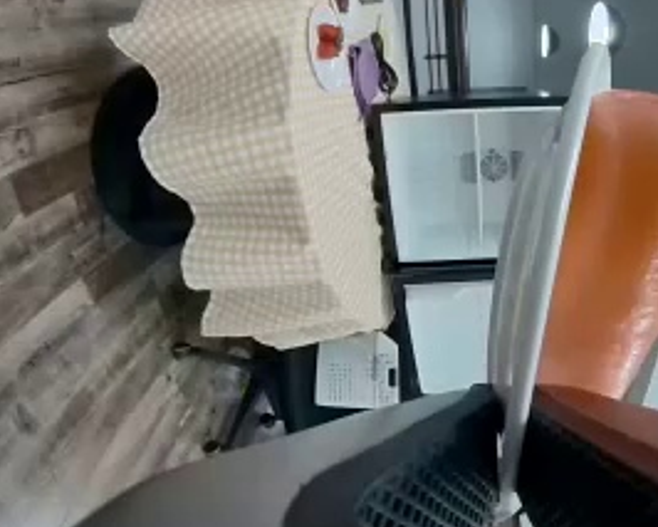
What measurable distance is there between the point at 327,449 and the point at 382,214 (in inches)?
32.46

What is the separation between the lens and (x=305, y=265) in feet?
2.011

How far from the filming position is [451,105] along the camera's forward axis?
0.697 metres

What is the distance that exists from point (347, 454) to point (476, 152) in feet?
3.042

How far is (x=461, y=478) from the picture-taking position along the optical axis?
9.3cm

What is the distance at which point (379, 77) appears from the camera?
817 millimetres

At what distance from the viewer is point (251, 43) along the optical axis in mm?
511

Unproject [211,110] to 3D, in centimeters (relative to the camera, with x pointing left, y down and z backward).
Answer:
(17.8, -20.8, -54.7)

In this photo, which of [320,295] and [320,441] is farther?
[320,295]

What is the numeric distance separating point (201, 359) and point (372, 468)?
1389 mm

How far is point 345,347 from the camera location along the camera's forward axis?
130.1 centimetres

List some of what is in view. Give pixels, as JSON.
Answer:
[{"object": "plate", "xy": [530, 238]}, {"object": "carrot", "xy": [629, 238]}]

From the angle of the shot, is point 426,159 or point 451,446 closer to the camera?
point 451,446

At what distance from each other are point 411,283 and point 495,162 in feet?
1.251

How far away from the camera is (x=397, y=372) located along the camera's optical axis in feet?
4.044

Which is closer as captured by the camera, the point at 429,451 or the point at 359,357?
the point at 429,451

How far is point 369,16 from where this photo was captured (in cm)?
77.3

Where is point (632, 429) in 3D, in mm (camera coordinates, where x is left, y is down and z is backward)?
(-61, 40, -61)
